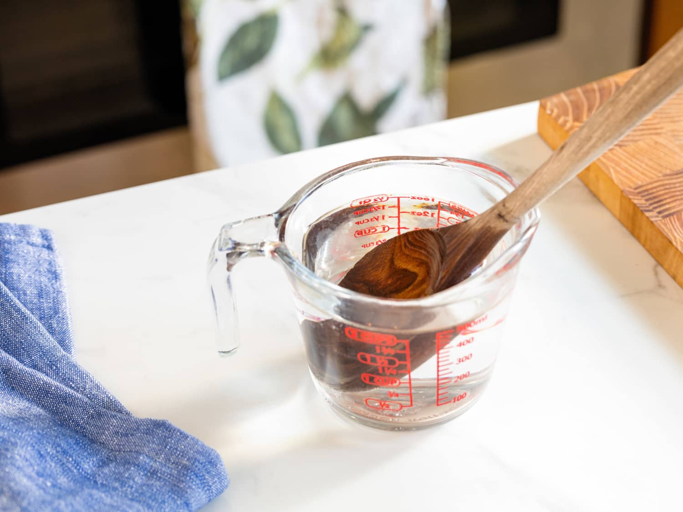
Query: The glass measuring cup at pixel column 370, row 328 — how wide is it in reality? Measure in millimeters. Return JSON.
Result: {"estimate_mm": 118}
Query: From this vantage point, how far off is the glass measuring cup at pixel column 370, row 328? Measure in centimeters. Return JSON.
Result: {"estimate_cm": 50.8}
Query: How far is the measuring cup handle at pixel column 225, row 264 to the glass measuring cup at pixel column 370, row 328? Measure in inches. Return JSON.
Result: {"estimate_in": 2.9}
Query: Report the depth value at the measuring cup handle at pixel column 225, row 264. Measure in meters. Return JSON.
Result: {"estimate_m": 0.531}
